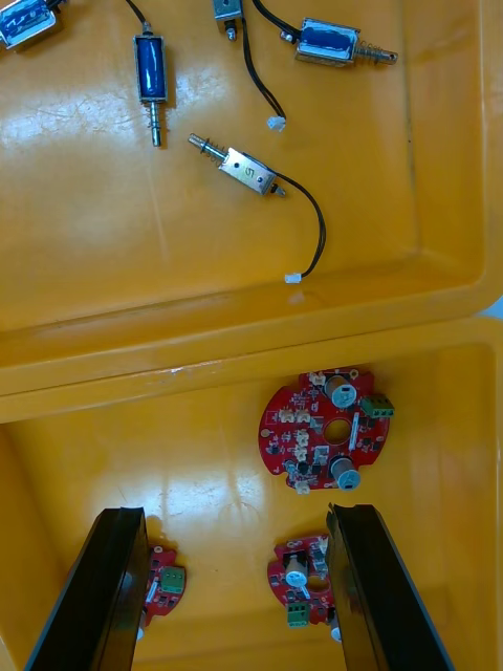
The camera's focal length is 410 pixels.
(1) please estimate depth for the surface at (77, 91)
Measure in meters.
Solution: The surface at (77, 91) sits about 0.229 meters away.
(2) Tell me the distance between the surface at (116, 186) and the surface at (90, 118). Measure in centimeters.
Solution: Around 3.9 centimeters, point to point.
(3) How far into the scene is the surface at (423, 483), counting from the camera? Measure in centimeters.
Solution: Maybe 30.0 centimeters.
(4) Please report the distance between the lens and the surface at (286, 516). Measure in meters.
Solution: I'd estimate 0.307 meters.
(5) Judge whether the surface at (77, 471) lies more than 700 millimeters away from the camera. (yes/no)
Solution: no
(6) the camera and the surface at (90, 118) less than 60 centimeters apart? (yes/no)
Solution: yes
